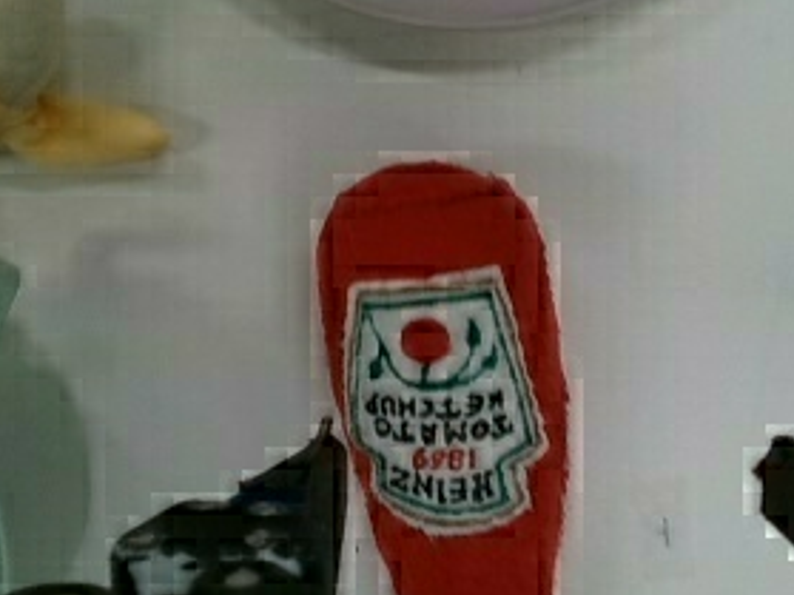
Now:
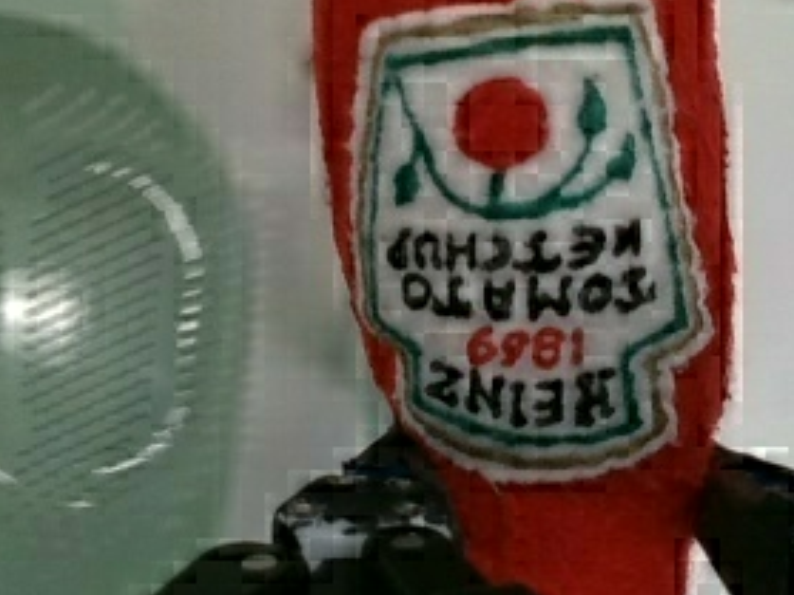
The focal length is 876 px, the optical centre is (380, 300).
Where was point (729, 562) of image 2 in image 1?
on the gripper
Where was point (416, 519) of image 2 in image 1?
on the gripper
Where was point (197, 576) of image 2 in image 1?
on the gripper
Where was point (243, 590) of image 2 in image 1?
on the gripper
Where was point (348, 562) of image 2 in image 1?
on the gripper
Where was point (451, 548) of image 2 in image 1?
on the gripper
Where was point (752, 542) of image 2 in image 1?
on the gripper
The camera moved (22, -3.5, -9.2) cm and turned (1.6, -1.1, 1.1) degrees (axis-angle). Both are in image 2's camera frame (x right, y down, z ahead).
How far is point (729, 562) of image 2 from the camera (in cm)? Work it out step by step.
Match in image 1: it moves with the camera, so can't triangulate
Depth by eye: about 14.3 cm
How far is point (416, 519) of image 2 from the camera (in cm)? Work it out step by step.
Match in image 1: it moves with the camera, so can't triangulate
Depth by eye: about 12.0 cm
